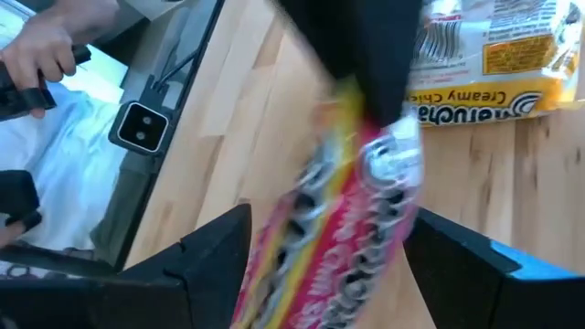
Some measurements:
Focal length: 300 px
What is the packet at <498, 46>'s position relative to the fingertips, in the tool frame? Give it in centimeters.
To get to the packet at <498, 46>: 7.4 cm right, 5.9 cm up and 3.8 cm forward.

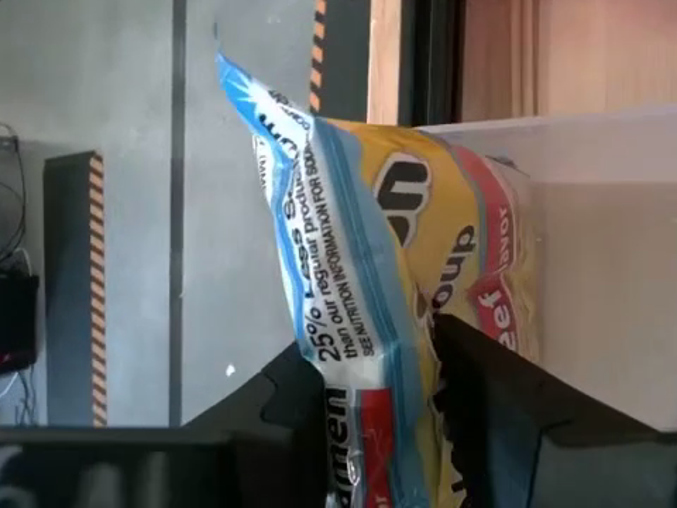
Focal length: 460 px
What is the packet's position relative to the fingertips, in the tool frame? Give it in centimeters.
To get to the packet: 0.8 cm left, 2.8 cm up and 3.0 cm back.

